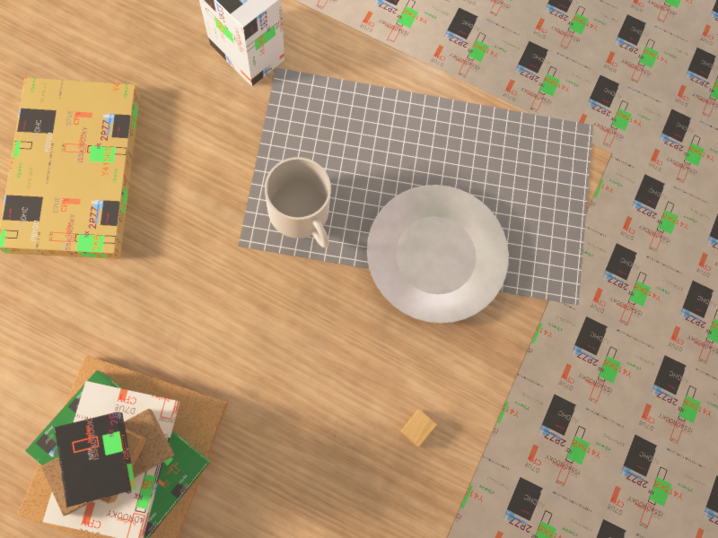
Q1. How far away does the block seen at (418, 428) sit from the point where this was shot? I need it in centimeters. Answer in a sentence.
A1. The distance between the lens and the block seen at (418, 428) is 96.0 centimetres.

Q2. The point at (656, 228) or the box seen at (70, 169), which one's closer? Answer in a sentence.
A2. Of the two, the box seen at (70, 169) and the point at (656, 228), the one nearest the camera is the box seen at (70, 169).

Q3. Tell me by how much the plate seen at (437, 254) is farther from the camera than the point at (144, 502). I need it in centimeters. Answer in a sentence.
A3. The distance from the camera to the plate seen at (437, 254) minus the distance to the point at (144, 502) comes out to 17.9 centimetres.

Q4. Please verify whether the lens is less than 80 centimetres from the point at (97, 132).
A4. No

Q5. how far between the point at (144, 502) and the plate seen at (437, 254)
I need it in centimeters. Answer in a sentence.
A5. Going straight from the point at (144, 502) to the plate seen at (437, 254) covers 51.9 centimetres.

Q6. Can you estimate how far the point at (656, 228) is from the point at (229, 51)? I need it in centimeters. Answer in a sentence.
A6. As the crow flies, the point at (229, 51) to the point at (656, 228) is 149.3 centimetres.

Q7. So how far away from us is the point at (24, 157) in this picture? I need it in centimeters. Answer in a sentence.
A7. In this image, the depth of the point at (24, 157) is roughly 99.7 centimetres.

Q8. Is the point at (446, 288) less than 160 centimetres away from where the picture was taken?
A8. Yes

